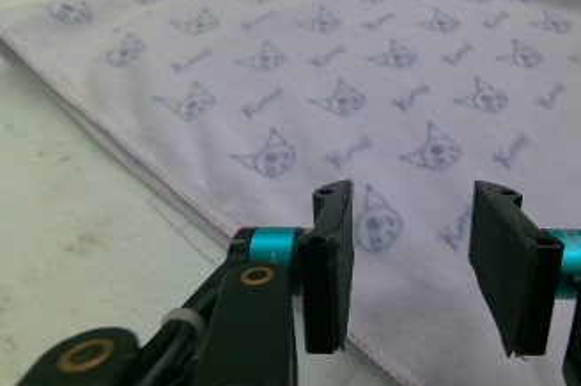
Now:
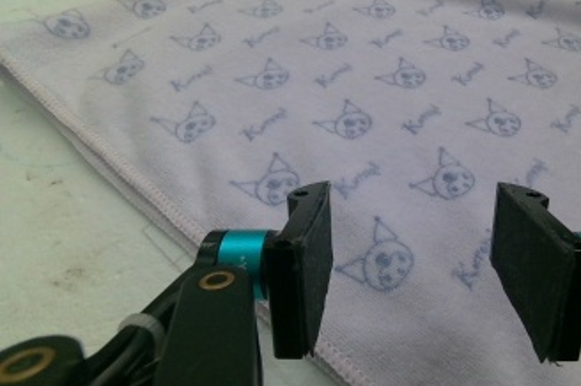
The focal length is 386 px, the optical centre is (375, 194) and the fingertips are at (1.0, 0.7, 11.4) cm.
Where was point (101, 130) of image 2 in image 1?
[107, 109]
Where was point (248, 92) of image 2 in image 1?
[246, 73]
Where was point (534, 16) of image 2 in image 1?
out of view
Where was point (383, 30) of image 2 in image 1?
[376, 14]
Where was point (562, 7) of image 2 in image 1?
out of view
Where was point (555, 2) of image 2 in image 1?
out of view
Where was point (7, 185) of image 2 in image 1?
[20, 161]
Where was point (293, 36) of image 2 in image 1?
[288, 19]
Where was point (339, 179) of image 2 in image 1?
[332, 152]
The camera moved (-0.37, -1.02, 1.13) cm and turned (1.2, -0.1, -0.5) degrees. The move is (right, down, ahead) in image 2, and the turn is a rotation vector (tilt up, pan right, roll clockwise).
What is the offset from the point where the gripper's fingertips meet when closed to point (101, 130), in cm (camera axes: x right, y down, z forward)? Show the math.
Same point in image 1: (107, 109)
Lens distortion: small
Without the rotation = (107, 109) rotated by (-1.2, 0.1, 0.5) degrees = (110, 115)
Disparity in y = 115 − 130 = -15 px
Pixels from centre = 115 − 194 = -79 px
Depth = (focal length × move down − pixels from centre × move ahead) ÷ disparity = (386 × (-1.02) − (-79) × 1.13) ÷ (-15) = (-393.72 − (-89.27)) ÷ (-15) = -304.45 ÷ (-15) = 20.3 cm
Right of the camera ≈ -14.6 cm
Down from the camera ≈ -3.4 cm
From the fingertips = (right, down, depth) − fingertips = (-14.6, -3.4, 20.3) − (1.0, 0.7, 11.4) = (-15.6, -4.1, 8.9) cm
Would the fingertips close on that exact spot? no
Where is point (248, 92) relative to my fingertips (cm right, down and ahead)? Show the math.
Same point in image 1: (246, 73)
Lens distortion: small, but there's too little parallax to triangulate reliably
Depth ≈ 22.2 cm
Right of the camera = (x − centre x) × depth ÷ focal length = (248 − 375) × 22.2 ÷ 386 = -7.3 cm
Down from the camera = (y − centre y) × depth ÷ focal length = (92 − 194) × 22.2 ÷ 386 = -5.9 cm
From the fingertips = (right, down, depth) − fingertips = (-7.3, -5.9, 22.2) − (1.0, 0.7, 11.4) = (-8.3, -6.6, 10.8) cm
Would the fingertips close on that exact spot? no
